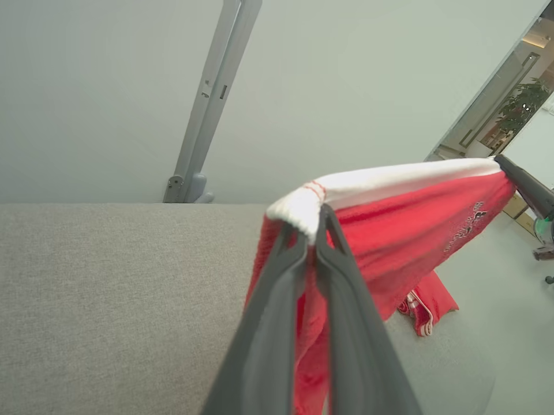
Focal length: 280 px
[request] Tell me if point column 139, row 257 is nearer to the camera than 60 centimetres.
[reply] yep
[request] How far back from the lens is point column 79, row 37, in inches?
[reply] 16 inches
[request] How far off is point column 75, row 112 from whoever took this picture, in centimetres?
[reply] 47 centimetres
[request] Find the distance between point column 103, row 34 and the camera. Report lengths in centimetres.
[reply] 42 centimetres
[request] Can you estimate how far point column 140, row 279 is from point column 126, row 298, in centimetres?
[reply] 3 centimetres
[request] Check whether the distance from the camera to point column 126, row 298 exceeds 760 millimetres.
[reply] nope
